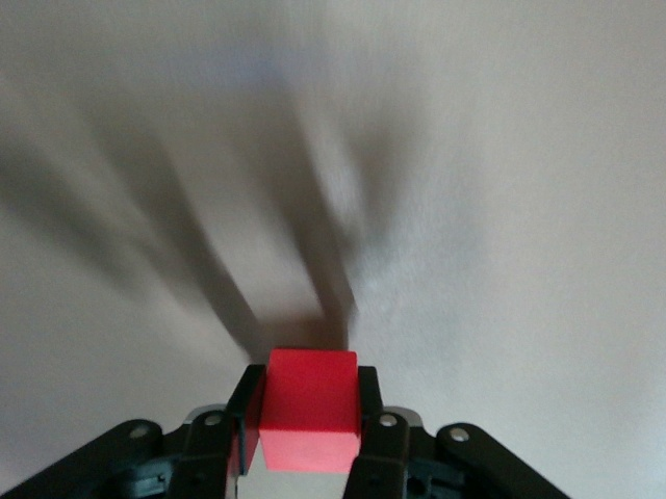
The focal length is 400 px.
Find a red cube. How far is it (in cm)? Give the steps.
Location: (310, 415)
Endpoints: (308, 471), (312, 351)
Size in the image = sqrt((312 - 308)^2 + (471 - 351)^2) = 120 px
Real size ≈ 4.5 cm
Distance = focal length * real size / size in the image = 400 * 4.5 / 120 = 15.0 cm
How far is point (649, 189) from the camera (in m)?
0.150
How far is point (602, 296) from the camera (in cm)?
17.6
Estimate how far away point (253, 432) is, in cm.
13.7
